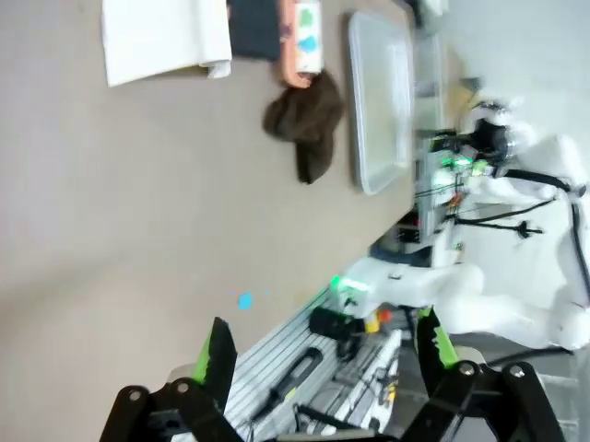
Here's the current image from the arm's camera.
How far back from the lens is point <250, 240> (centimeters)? 42.2 cm.
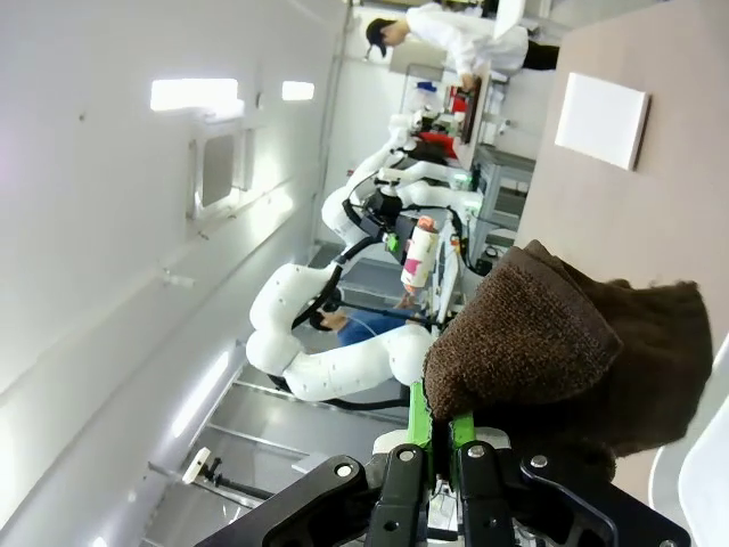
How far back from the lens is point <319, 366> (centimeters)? 86.9 cm.
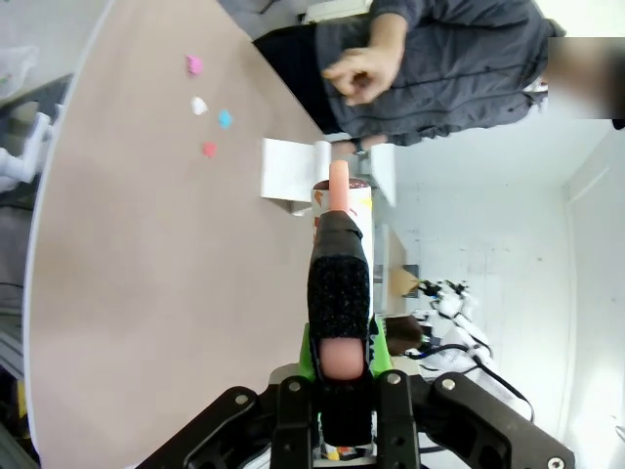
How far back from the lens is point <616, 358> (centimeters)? 222.4 cm.
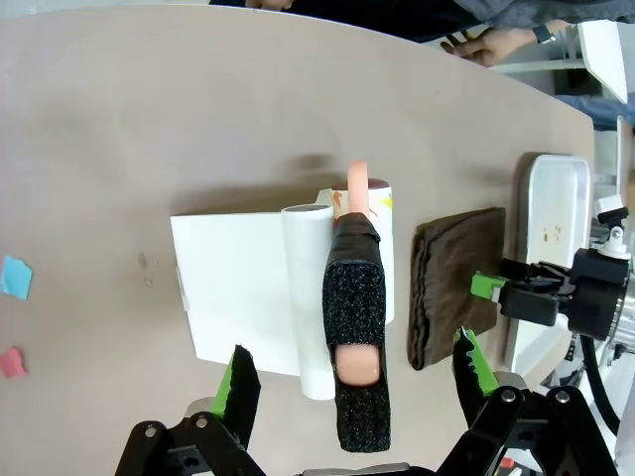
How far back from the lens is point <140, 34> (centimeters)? 17.7 cm.
